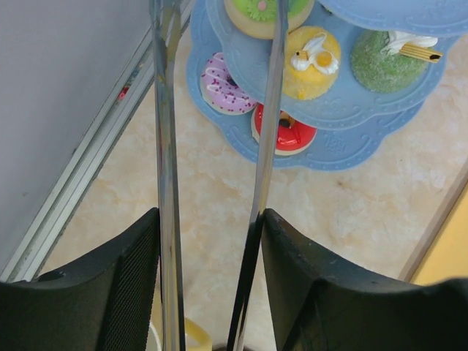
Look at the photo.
### How far does the pink doughnut at (224,95) sit to either side of the jaws in m? Format: JSON Count left as positive.
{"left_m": -0.013}

### What lateral correction lines the TCP up with the red doughnut at (295,133) in m? Format: JSON Use signs: + is left.
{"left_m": -0.084}

### Along the gripper's pointing direction, would the yellow cake at (312,47) lie beyond a 0.07 m advance? Format: JSON
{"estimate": true}

